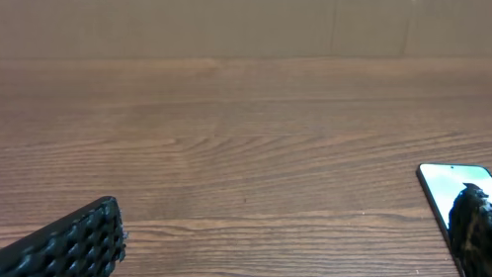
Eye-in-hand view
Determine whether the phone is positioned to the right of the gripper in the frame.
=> yes
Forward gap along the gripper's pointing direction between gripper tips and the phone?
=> 0.192 m
